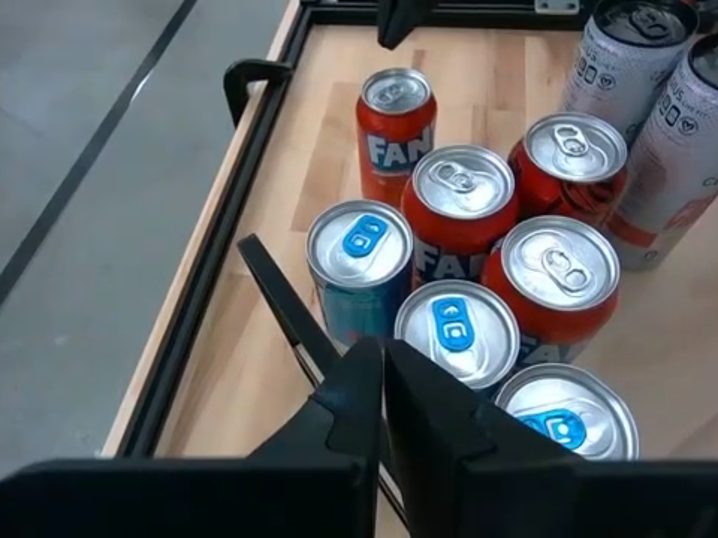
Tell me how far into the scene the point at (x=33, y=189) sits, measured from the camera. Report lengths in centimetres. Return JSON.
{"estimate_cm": 167.2}
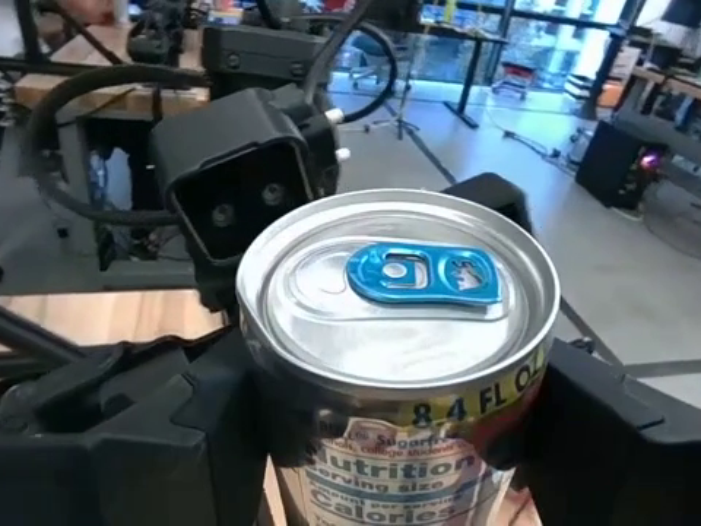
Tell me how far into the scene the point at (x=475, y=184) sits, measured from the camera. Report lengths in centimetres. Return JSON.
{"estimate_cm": 17.8}
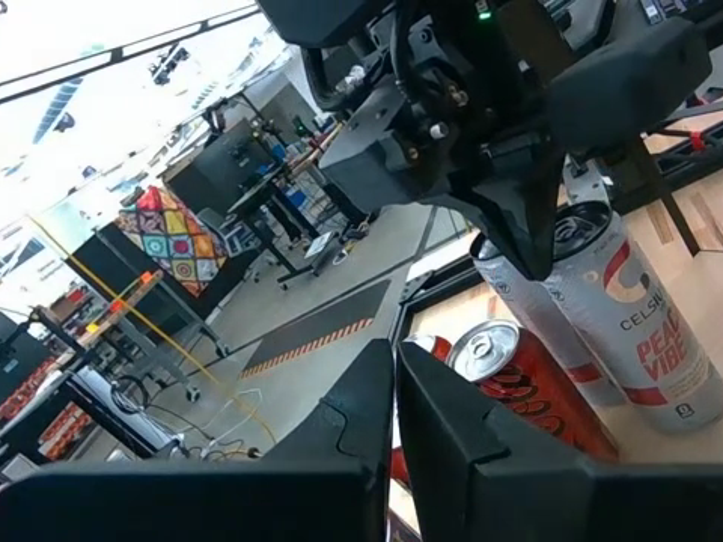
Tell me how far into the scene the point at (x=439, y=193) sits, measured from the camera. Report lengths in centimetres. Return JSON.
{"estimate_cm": 25.7}
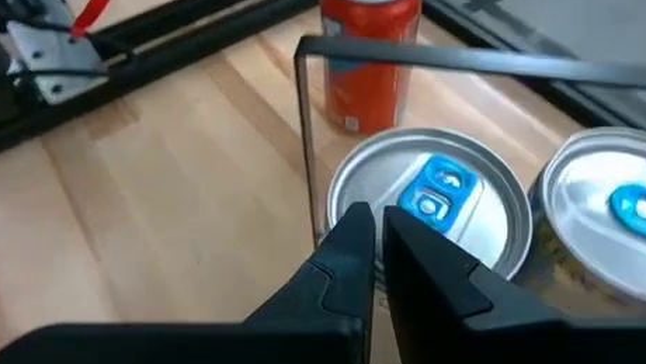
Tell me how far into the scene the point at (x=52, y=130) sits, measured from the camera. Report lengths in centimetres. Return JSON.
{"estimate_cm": 37.7}
